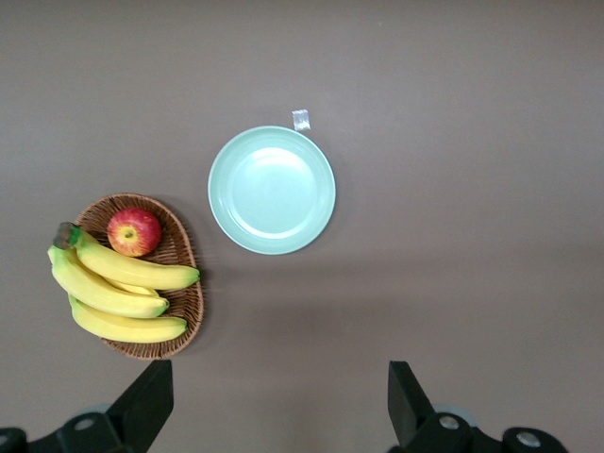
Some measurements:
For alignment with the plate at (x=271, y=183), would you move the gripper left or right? left
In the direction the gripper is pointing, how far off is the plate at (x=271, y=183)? approximately 43.0 cm
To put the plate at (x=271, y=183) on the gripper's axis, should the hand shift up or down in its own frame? up
